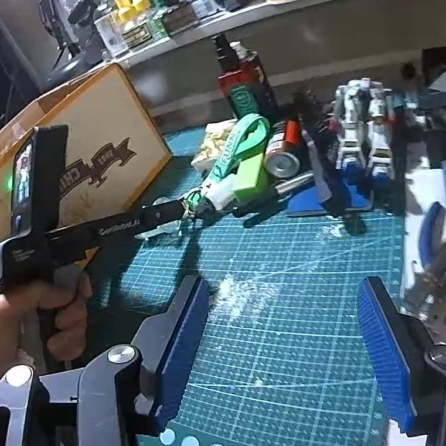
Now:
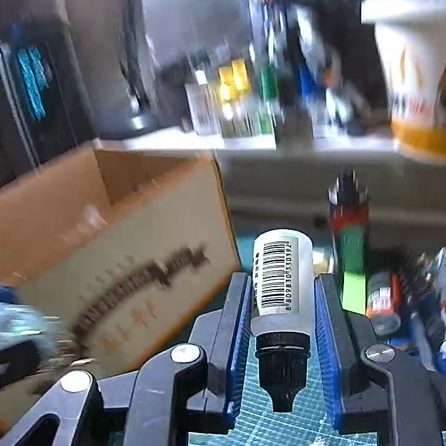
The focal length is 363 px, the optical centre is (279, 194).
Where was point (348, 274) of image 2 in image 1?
[252, 132]
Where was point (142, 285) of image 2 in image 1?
[75, 184]
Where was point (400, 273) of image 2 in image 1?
[299, 117]
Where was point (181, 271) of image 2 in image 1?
[109, 165]
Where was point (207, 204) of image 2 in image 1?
[120, 104]
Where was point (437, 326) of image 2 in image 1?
[334, 150]
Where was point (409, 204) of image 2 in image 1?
[317, 61]
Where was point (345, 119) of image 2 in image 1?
out of view
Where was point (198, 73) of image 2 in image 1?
[101, 6]
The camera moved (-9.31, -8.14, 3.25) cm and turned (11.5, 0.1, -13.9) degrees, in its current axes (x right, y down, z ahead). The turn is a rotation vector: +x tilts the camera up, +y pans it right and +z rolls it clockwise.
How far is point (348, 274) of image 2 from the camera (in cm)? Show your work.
In image 1: (252, 132)
Lens distortion: small
With the camera's turn undone = (252, 132) rotated by (-11.5, -0.1, 13.9) degrees = (258, 200)
Parallax in x = 258 − 348 = -90 px
Pixels from centre = 258 − 279 = -21 px
Depth = (focal length × move right − pixels from centre × move ahead) / parallax = (363 × (-9.31) − (-21) × 3.25) / (-90) = (-3379.53 − (-68.25)) / (-90) = -3311.28 / (-90) = 36.8 cm
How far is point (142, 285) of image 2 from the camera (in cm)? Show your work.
In image 1: (75, 184)
Lens distortion: too large to triangulate
Estimated depth ≈ 31.8 cm
